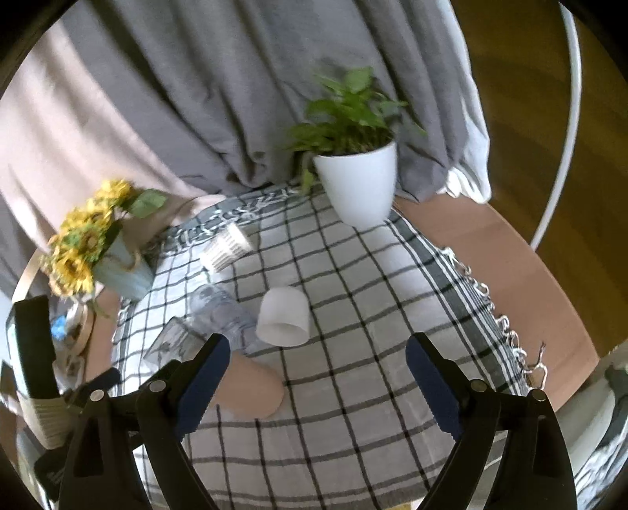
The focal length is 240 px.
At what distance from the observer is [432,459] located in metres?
0.182

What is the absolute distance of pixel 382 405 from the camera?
0.243 m

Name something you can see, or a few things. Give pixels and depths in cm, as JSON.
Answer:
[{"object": "round wooden table", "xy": [510, 250], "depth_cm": 32.5}, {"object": "green plant", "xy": [356, 184], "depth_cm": 35.5}]

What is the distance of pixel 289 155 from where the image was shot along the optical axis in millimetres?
464

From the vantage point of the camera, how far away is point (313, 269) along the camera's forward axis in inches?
15.83

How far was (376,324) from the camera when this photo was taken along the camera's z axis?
1.025 ft

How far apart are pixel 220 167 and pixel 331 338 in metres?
0.419

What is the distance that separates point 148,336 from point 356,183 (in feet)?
1.607

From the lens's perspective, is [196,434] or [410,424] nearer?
[410,424]

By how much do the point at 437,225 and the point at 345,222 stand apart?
176 mm

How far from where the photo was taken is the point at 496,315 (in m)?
0.269

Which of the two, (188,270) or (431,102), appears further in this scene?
(188,270)

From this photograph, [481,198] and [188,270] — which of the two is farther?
[188,270]

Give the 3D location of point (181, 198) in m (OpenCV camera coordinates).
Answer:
(-0.346, -0.181, 0.532)

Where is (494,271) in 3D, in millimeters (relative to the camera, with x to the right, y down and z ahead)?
(285, 4, 312)

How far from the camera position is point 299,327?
284mm

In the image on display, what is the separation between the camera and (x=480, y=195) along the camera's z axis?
0.408 meters

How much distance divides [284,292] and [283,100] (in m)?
0.375
